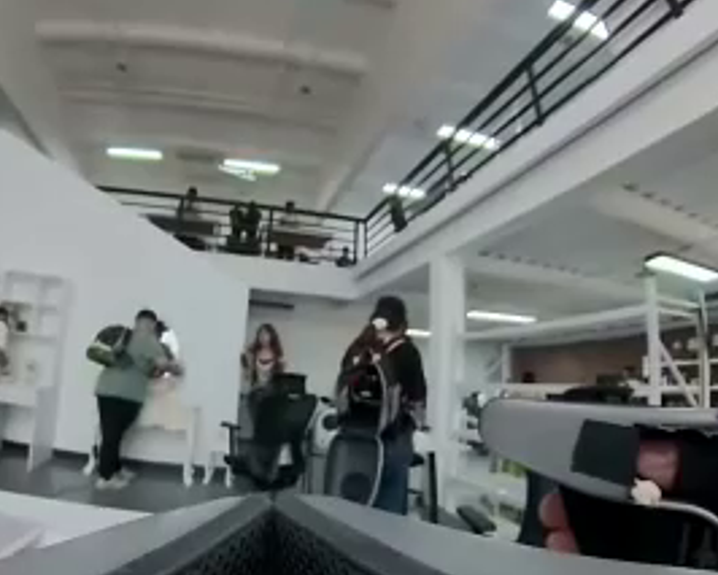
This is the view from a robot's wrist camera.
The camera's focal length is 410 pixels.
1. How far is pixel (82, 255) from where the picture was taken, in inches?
Approx. 139.7 inches
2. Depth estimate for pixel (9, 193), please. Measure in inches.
Approx. 131.2 inches
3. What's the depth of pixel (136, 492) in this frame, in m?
Approx. 2.725 meters
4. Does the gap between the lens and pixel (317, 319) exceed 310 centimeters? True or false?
True
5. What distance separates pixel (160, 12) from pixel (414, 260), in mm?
Approx. 5083 millimeters
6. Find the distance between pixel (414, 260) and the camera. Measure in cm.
Approx. 450.3 centimeters
